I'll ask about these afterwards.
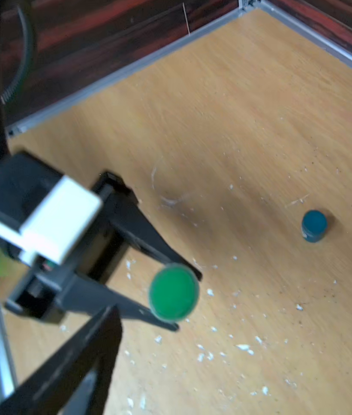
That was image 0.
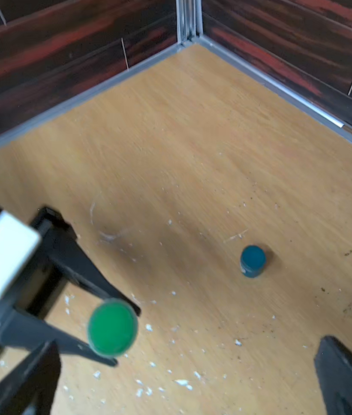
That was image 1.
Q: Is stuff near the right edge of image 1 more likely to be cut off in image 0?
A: Yes.
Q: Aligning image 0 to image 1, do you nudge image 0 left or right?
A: Left.
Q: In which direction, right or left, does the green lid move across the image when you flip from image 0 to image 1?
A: Left.
